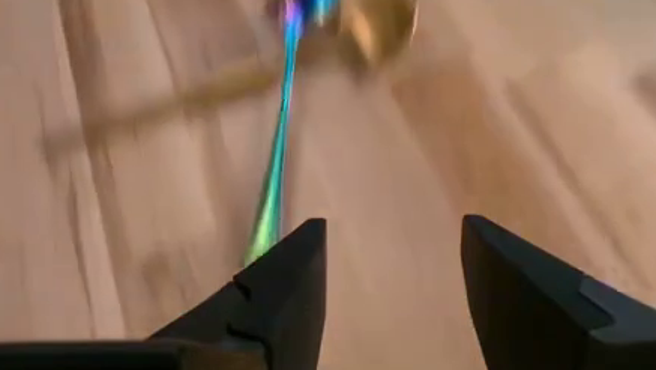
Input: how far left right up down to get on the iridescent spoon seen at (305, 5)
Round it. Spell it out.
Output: left: three centimetres, up: four centimetres
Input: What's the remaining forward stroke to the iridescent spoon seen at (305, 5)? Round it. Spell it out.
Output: fourteen centimetres
